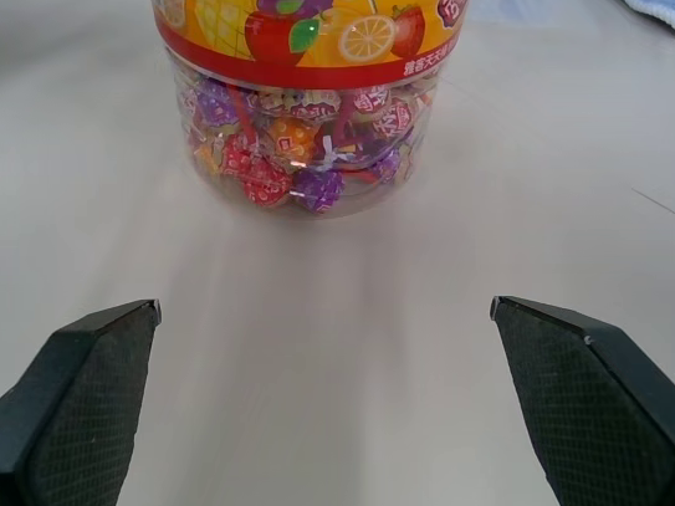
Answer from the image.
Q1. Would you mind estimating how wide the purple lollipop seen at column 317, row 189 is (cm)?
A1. Approximately 2.1 centimeters.

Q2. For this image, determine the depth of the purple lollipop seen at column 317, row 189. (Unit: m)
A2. 0.214 meters.

